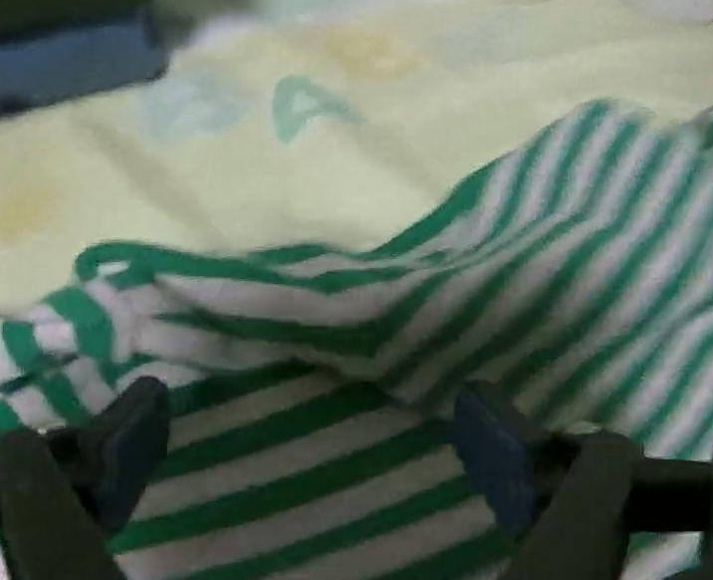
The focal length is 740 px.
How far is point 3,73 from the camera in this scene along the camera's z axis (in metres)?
0.253

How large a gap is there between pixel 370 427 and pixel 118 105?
17.0cm

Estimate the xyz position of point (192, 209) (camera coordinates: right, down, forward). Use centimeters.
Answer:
(-5.6, -2.7, 24.8)

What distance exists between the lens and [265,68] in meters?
0.298

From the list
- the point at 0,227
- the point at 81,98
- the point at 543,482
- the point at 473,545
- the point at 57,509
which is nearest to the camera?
the point at 57,509

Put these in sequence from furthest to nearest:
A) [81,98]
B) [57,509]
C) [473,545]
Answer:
[81,98], [473,545], [57,509]

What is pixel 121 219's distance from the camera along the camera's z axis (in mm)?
242

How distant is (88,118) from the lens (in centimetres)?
27.4

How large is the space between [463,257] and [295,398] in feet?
0.203

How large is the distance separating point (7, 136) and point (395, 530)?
209 mm

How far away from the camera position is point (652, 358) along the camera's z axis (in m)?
0.186

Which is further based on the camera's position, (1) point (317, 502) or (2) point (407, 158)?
(2) point (407, 158)

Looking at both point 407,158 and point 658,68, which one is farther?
point 658,68

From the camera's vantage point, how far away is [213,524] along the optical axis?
17.5 centimetres

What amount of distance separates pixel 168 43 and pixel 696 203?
227 millimetres

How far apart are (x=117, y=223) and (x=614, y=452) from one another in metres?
0.192

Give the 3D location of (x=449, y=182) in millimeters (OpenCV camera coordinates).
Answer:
(33, -38, 260)

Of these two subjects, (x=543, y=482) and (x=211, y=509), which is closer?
(x=543, y=482)

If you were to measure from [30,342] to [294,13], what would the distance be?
21.2 centimetres

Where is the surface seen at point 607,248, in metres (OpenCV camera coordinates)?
(0.072, -0.011, 0.203)

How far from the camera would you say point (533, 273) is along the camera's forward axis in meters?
0.199

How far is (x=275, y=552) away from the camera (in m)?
0.172

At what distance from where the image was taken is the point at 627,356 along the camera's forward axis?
18.8cm
